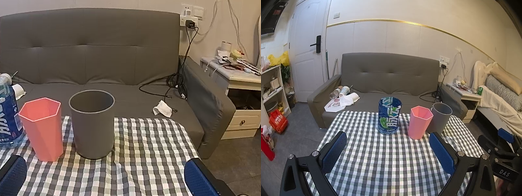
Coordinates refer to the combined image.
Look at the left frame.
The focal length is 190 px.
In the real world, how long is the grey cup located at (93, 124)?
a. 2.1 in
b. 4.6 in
b
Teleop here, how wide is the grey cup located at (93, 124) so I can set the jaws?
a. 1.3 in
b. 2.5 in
b
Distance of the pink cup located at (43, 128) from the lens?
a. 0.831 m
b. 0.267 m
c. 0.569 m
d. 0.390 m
b
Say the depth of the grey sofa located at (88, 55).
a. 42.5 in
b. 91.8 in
a
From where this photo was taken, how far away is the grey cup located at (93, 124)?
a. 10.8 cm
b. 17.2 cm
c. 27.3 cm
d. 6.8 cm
c
